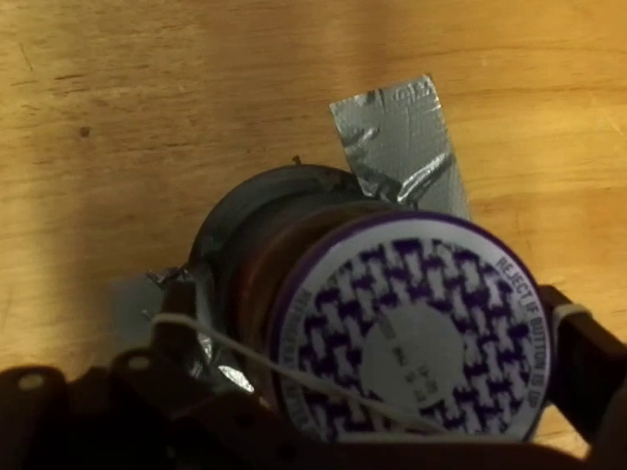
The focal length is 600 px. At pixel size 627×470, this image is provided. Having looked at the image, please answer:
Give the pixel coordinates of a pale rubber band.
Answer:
(283, 369)

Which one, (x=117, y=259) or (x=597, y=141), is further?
(x=597, y=141)

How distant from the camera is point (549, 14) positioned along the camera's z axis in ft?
0.921

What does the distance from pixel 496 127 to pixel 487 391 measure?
167 mm

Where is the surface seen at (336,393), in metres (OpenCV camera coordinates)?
(0.005, 0.035, 0.136)

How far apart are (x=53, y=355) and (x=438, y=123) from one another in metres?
0.197

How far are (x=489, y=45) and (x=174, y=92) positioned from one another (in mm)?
141

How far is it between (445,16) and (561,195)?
9.7 cm

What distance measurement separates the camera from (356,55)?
0.870 ft

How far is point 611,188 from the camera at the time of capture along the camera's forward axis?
296 millimetres

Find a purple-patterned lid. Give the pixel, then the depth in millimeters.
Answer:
[414,362], 141 millimeters

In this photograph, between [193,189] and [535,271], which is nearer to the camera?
[193,189]

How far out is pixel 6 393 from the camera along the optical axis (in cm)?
9.8

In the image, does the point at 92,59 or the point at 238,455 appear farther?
the point at 92,59

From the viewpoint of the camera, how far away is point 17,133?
9.46 inches

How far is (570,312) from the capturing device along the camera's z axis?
0.146 metres

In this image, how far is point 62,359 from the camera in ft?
0.829

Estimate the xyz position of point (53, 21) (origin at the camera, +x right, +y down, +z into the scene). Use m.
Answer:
(-0.108, -0.089, 0.239)

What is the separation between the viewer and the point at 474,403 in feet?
0.469
